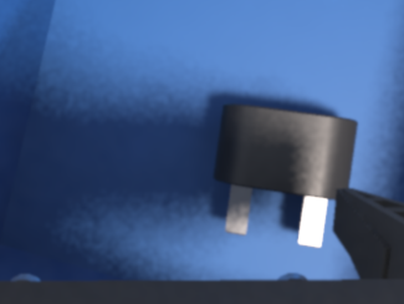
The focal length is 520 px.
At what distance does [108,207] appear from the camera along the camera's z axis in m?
0.176

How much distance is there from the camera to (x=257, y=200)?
0.173m

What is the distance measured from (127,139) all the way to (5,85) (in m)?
0.044

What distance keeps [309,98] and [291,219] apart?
3.9 centimetres

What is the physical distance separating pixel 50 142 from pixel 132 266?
0.050 m

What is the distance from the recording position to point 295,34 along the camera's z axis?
0.171 m

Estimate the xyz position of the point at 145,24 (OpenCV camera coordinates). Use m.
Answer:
(-0.019, -0.043, 0.173)

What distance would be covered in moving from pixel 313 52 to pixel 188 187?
6.0cm

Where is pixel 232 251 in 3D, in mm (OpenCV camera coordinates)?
(10, 33, 174)

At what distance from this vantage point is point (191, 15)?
172mm

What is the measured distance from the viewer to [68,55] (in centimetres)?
17.5

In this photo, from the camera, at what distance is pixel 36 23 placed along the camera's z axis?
0.536 ft

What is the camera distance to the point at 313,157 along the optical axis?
0.492ft

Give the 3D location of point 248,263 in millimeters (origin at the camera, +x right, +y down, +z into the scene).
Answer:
(15, 36, 174)

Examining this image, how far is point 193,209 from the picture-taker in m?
0.174

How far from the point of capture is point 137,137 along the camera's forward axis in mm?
175
